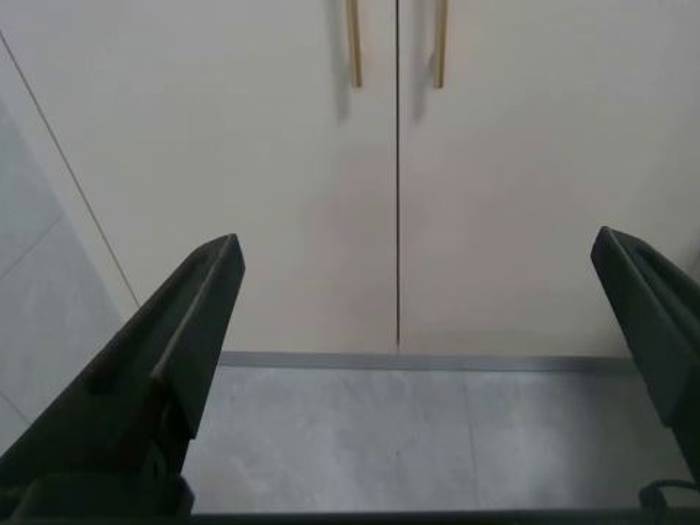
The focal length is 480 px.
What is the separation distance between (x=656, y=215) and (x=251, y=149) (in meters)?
0.491

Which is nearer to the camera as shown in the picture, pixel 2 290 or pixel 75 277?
pixel 2 290

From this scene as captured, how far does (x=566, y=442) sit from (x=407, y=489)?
10.61 inches

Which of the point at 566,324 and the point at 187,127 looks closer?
the point at 187,127

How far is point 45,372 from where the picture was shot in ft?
1.999

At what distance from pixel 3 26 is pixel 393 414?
2.345 feet

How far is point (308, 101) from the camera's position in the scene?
19.83 inches

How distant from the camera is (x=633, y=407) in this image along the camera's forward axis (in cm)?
76.0

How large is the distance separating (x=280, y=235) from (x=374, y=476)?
1.315 ft

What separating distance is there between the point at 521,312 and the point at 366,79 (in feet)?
1.316

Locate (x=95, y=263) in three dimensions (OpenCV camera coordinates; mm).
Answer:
(-354, 2, 684)

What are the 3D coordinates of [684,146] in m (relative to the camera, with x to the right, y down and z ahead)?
(0.368, -0.128, 0.486)

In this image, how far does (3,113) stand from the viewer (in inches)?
21.31

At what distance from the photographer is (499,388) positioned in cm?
81.2

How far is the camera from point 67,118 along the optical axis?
54.7cm

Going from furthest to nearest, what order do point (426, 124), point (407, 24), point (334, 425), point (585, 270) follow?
point (334, 425) → point (585, 270) → point (426, 124) → point (407, 24)

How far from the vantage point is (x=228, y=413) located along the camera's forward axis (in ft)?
2.707

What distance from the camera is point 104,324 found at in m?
0.706

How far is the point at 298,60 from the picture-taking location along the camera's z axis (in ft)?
1.567

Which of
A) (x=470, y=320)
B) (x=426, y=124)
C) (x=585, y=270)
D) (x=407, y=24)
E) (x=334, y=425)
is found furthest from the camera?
(x=334, y=425)

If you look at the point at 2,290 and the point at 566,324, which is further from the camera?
the point at 566,324

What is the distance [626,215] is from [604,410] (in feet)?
1.272

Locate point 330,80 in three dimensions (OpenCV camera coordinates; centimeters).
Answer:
(-1.9, -18.5, 48.8)
